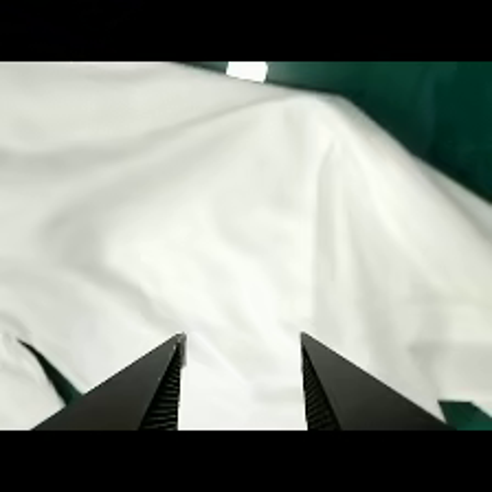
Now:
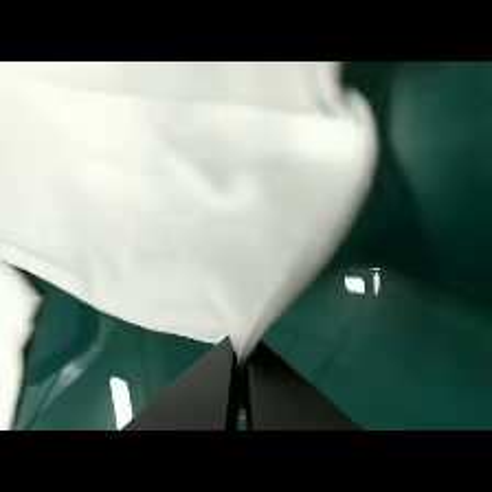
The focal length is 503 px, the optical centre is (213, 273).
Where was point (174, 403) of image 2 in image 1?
on the gripper
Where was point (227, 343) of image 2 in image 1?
on the gripper
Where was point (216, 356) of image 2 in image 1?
on the gripper
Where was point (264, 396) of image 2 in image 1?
on the gripper
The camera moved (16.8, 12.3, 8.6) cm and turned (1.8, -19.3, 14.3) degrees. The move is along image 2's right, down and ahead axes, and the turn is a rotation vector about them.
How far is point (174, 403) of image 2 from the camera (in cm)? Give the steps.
In image 1: it moves with the camera, so can't triangulate
Depth ≈ 11.5 cm
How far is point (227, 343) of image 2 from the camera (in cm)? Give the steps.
In image 1: it moves with the camera, so can't triangulate
Depth ≈ 15.7 cm
